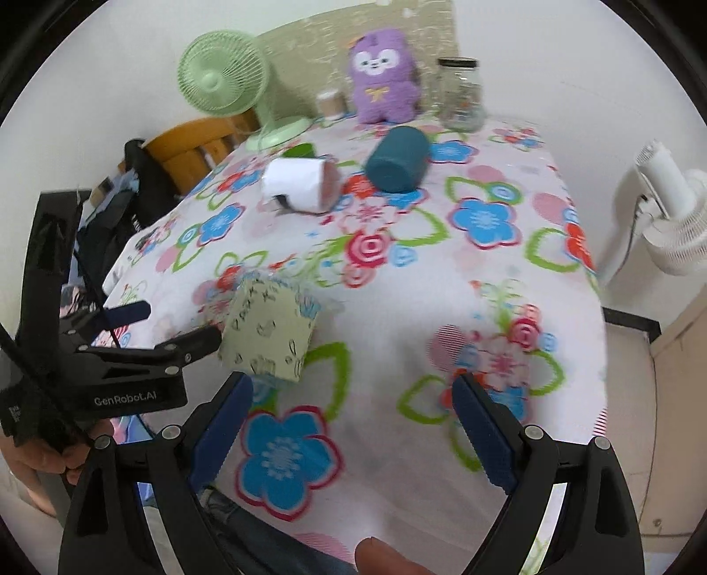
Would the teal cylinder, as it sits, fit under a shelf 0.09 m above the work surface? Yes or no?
Yes.

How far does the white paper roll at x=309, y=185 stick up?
About 0.069 m.

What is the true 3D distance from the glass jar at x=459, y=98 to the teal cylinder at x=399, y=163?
About 0.239 m.

